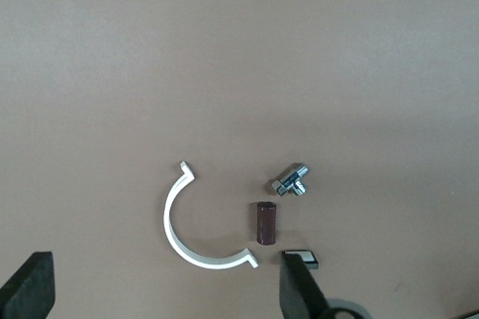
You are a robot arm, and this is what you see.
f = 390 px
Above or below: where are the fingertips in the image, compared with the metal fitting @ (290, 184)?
below
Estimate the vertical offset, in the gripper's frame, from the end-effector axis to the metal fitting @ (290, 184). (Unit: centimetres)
down 5.7
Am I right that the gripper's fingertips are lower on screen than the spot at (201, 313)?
no
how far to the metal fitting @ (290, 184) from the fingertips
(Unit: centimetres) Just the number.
44.9
